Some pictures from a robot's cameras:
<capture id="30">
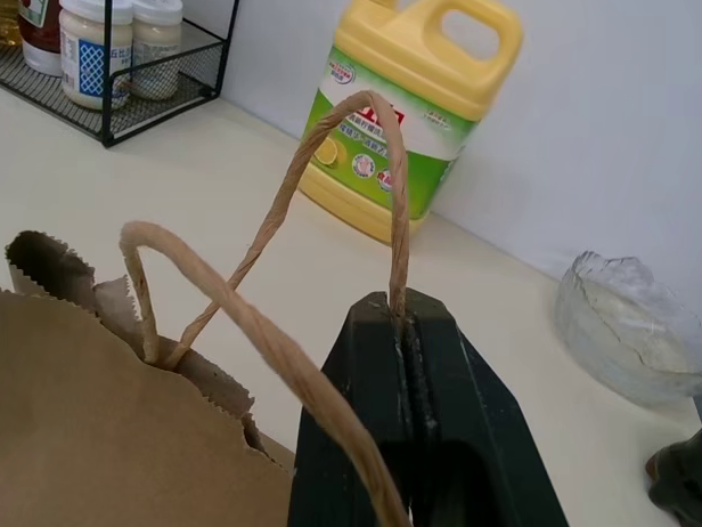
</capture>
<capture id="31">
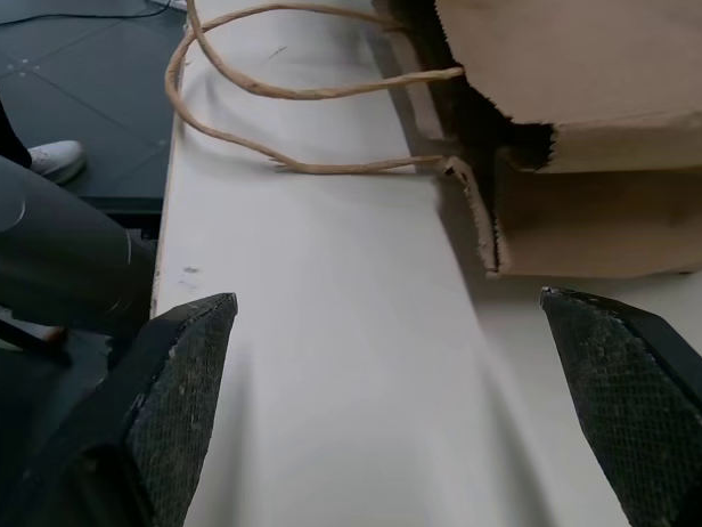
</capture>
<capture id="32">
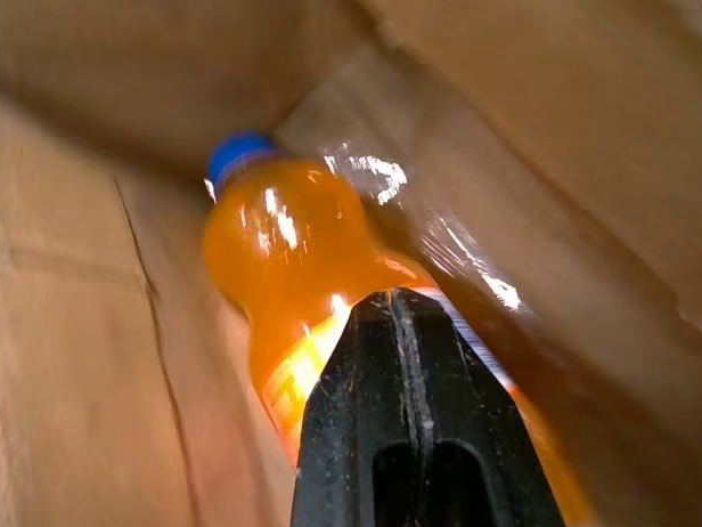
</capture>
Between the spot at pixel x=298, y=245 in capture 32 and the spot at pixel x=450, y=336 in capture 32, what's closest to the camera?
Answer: The spot at pixel x=450, y=336 in capture 32
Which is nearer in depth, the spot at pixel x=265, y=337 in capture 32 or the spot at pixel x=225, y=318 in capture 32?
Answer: The spot at pixel x=265, y=337 in capture 32
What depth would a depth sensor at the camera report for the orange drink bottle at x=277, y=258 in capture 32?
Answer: 117 mm
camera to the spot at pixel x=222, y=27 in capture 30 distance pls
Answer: 510 mm
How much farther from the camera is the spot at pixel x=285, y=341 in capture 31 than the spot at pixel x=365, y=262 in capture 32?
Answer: 28 mm
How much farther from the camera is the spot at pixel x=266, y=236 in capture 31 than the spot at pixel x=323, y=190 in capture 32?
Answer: 39 mm
